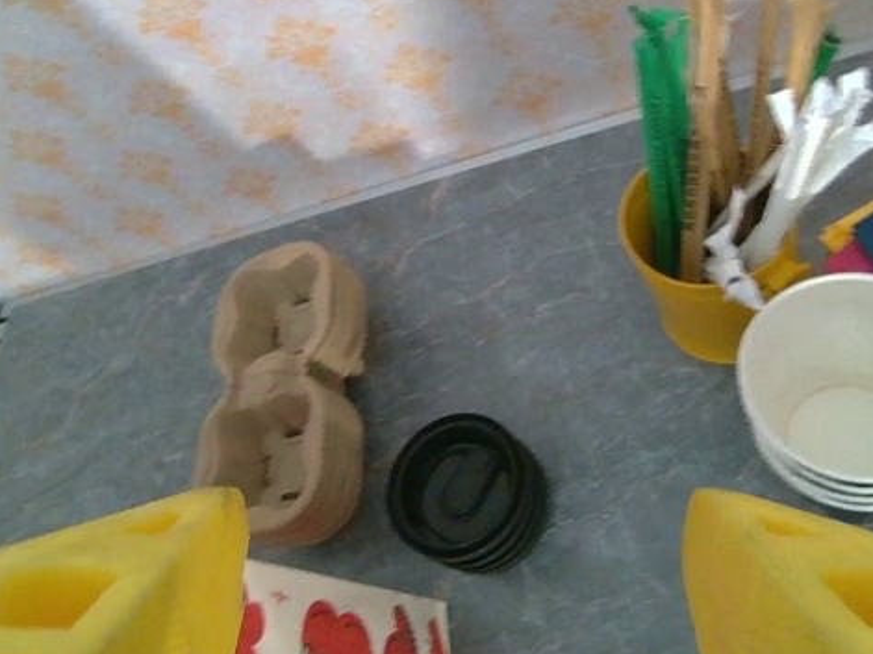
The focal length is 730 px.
If the picture were reflected across its vertical centre line, is the cardboard cup carrier then to the left or right of the takeout coffee? Return JSON.
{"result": "right"}
Someone faces the lens and wants the cardboard cup carrier. Starting from the takeout coffee, which way should they reach, their left or right? Return JSON.
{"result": "right"}
